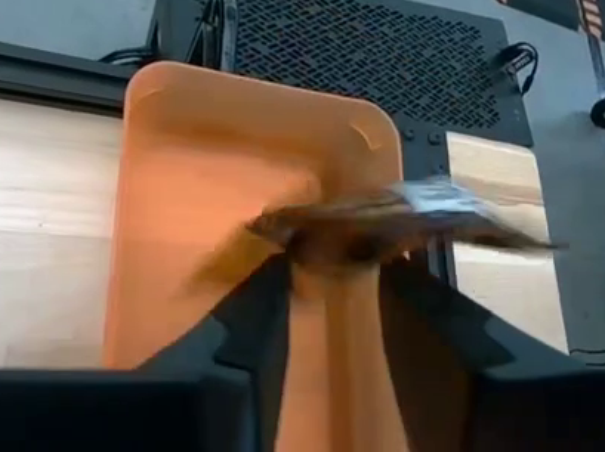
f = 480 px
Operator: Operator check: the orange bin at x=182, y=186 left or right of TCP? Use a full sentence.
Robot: The orange bin at x=182, y=186 lies to the gripper's left.
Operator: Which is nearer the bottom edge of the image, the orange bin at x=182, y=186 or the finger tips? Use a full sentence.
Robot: The finger tips are nearer the bottom of the image than the orange bin at x=182, y=186.
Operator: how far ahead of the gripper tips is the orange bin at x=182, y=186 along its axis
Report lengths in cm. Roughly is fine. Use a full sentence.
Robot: The forward offset of the orange bin at x=182, y=186 from the gripper's fingertips along the tool axis is 14 cm.
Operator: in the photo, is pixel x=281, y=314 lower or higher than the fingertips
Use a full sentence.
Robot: Pixel x=281, y=314 is lower in the photo.
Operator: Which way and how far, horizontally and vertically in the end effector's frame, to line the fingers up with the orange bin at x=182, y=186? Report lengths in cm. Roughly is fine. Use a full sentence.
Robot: To center the orange bin at x=182, y=186 on the tool axis, the gripper moves 7 cm to the left and 3 cm down.
